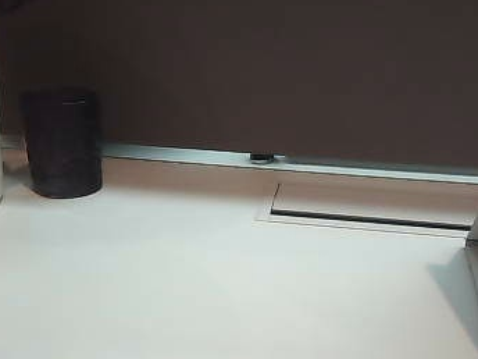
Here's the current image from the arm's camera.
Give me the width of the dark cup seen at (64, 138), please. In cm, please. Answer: About 7.3 cm across.
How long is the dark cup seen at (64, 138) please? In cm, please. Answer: I'd say 10.9 cm.
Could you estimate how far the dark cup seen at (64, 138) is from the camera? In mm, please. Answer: Looks like 636 mm.
